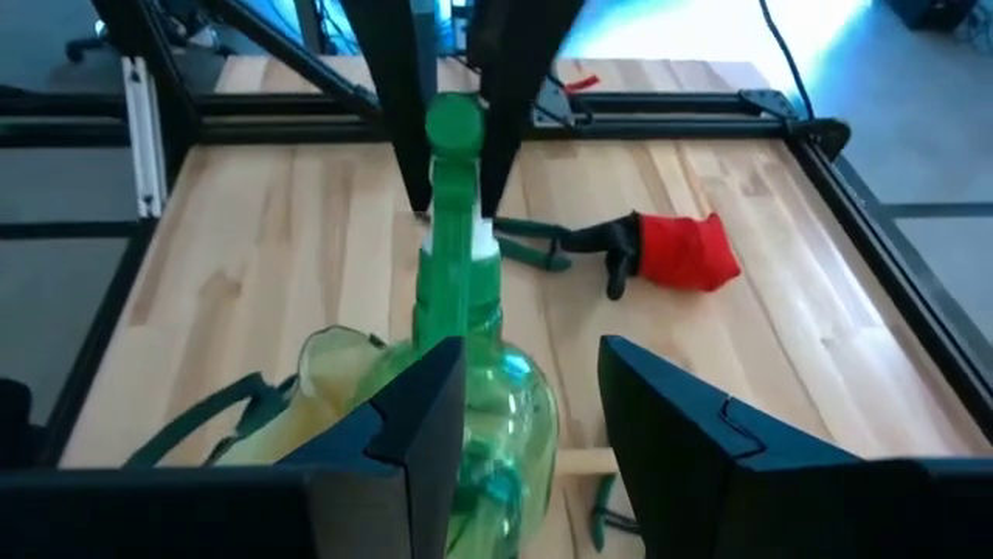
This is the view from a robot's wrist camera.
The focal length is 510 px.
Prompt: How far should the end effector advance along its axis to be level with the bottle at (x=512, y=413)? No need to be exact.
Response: 4 centimetres

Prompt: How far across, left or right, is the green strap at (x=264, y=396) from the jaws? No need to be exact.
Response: 13 centimetres to the left

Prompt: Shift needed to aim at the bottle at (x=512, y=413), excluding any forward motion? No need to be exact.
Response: 0 centimetres to the left, 4 centimetres down

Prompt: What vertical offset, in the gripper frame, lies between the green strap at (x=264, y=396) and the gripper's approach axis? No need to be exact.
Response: 10 centimetres down

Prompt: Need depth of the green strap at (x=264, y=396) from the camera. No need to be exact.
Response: 27 centimetres

